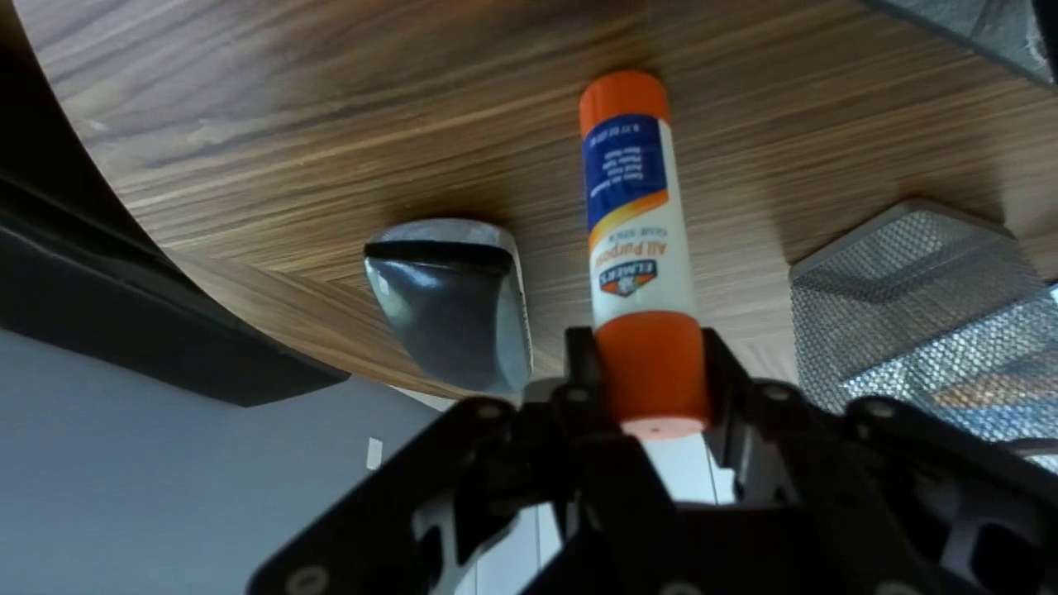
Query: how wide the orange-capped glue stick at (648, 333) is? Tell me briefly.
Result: The orange-capped glue stick at (648, 333) measures 26 mm across.
